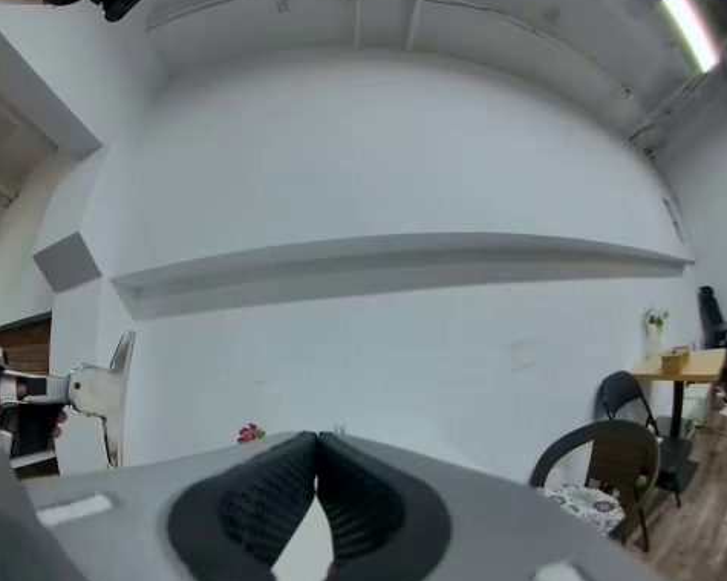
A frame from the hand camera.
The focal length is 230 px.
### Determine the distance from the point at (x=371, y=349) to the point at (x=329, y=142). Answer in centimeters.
85.2 cm

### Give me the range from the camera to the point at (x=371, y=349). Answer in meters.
0.831 m

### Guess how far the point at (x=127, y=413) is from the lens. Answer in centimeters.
57.6 cm

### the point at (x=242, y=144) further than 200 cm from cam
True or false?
false

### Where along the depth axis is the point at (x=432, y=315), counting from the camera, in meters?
0.905 m

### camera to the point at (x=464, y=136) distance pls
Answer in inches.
40.6 in

